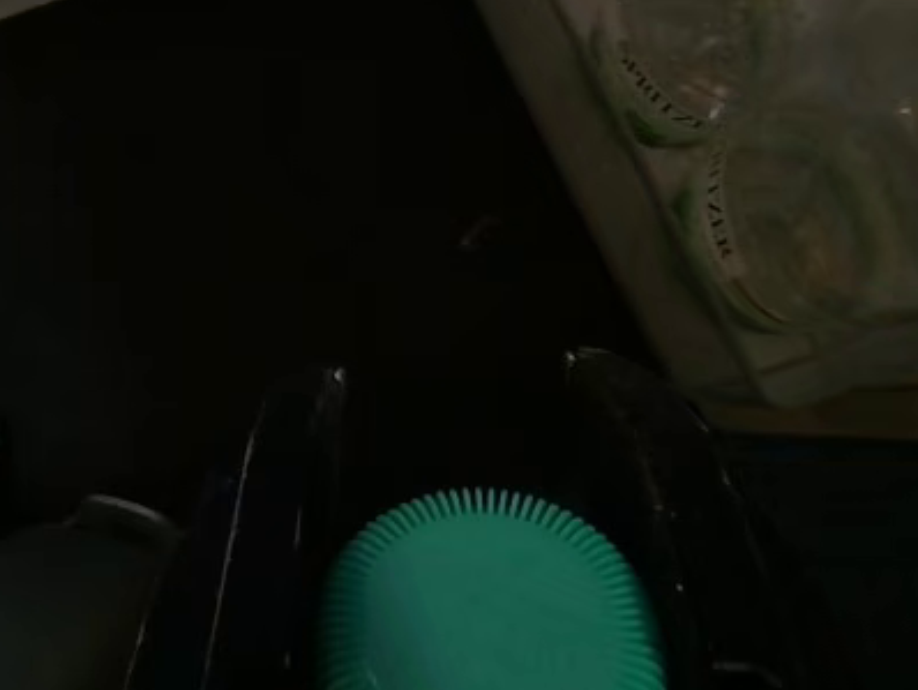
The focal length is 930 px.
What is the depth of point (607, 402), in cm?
9.0
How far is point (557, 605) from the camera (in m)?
0.070
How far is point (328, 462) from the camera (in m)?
0.088
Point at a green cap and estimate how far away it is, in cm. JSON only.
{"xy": [492, 642], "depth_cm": 6.8}
